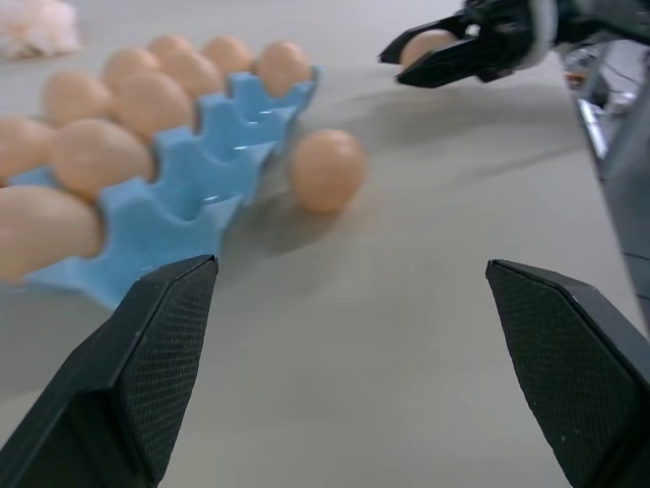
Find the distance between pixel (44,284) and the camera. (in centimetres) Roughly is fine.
Somewhere near 15 centimetres.
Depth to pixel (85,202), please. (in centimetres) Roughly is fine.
Depth: 18 centimetres.
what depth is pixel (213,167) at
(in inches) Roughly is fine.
It's about 8 inches away.
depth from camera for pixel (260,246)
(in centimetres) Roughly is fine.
Estimated at 19 centimetres.
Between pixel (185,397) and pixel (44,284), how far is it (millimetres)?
Straight line: 102 millimetres.
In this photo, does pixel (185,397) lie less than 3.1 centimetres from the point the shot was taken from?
no
